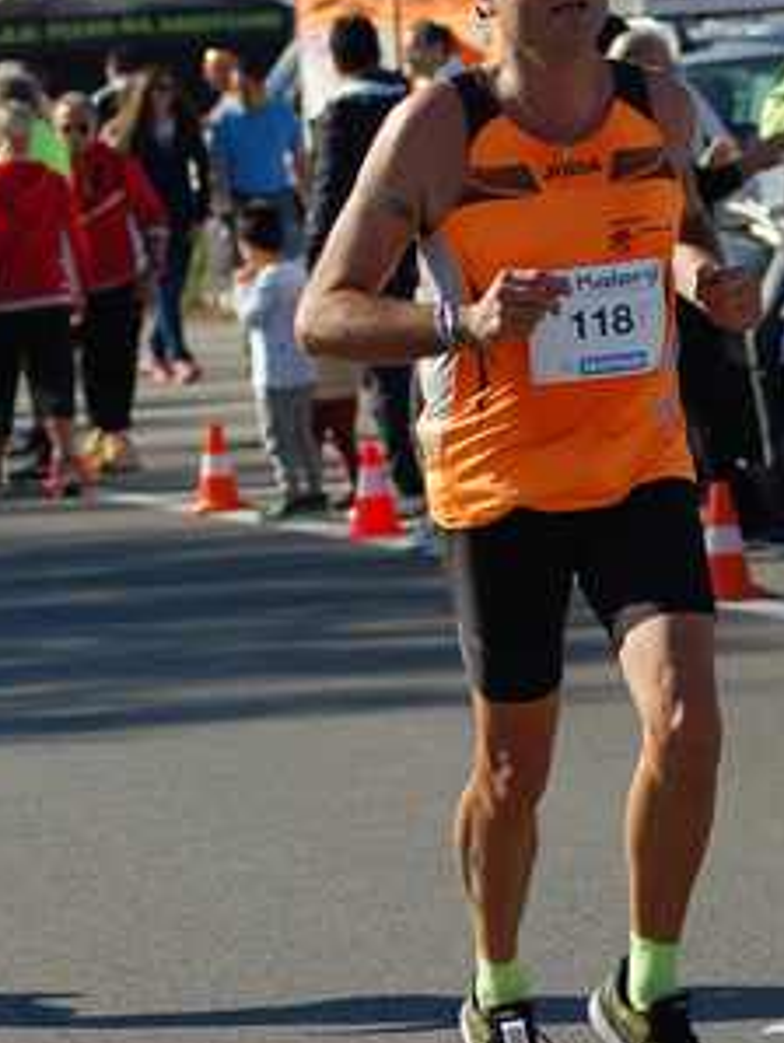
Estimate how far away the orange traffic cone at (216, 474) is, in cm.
2067.2
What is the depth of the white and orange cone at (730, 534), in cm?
1589.8
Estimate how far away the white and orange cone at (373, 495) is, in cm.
1885.9
